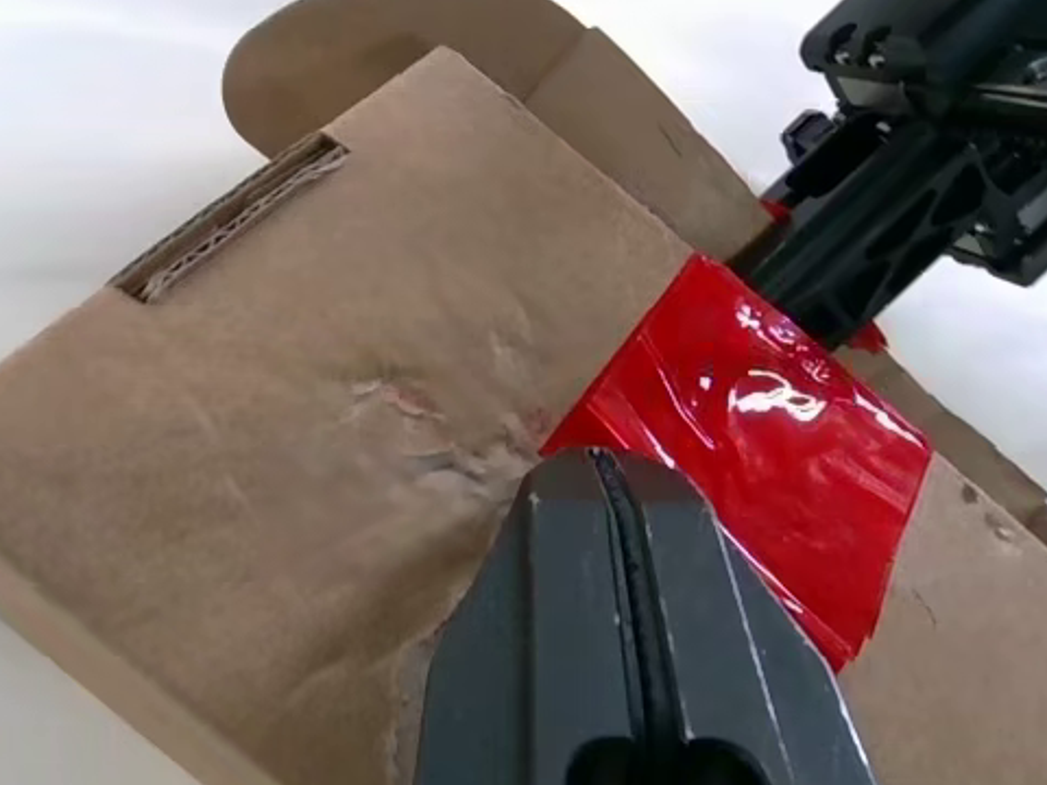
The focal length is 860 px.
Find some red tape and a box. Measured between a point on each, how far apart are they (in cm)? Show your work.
Red tape: pixel (720, 391), depth ≈ 12.1 cm
Box: pixel (230, 489), depth ≈ 9.3 cm
Gap across the image ≈ 6.0 cm
Depth gap = 12.1 - 9.3 = 2.8 cm
Total distance = √(gap across the image² + depth gap²) = √(6.0² + 2.8²) = 6.6 cm
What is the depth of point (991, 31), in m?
0.139
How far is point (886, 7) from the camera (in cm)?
15.4
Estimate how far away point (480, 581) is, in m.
0.075
